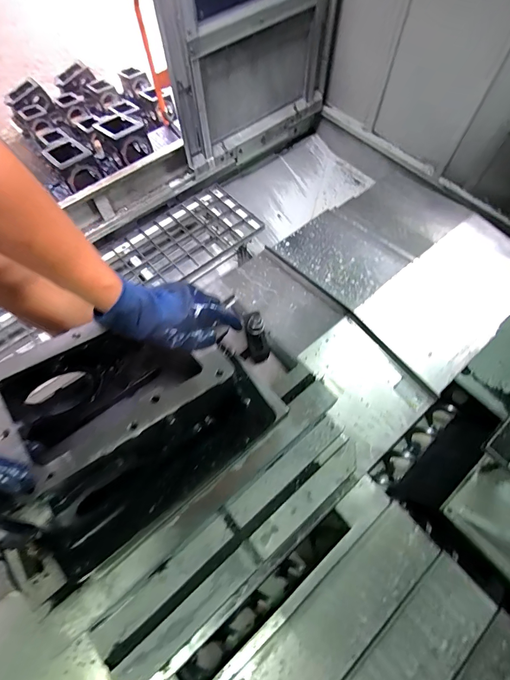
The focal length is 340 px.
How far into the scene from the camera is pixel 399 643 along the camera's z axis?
2.931ft

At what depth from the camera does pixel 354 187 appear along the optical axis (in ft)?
5.348

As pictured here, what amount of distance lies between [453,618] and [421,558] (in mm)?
147

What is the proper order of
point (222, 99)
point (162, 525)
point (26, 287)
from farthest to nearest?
1. point (222, 99)
2. point (162, 525)
3. point (26, 287)

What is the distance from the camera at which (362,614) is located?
0.931m

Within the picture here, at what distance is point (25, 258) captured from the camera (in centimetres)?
32.8

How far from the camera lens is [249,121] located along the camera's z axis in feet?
4.670

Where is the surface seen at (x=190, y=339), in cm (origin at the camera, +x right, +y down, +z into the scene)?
(-8.4, -0.1, 43.9)

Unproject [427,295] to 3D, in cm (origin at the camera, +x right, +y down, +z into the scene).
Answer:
(54.2, -14.0, 106.9)

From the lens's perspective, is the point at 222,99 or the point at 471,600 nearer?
the point at 471,600

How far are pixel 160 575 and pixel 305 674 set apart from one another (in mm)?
590

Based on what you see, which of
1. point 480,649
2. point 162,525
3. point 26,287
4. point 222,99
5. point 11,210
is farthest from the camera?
point 222,99

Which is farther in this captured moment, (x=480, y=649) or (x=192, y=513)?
(x=480, y=649)

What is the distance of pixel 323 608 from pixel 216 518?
1.753 ft

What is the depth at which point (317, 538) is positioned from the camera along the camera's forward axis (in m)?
1.234

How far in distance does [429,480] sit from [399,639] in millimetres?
511

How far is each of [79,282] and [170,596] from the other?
590mm

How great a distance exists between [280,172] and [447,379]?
1270 millimetres

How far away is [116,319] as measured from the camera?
410 mm

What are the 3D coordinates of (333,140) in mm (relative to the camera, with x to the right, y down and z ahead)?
(386, -982, 1680)

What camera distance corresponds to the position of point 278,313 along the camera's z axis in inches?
42.34

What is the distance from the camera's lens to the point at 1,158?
0.892 feet
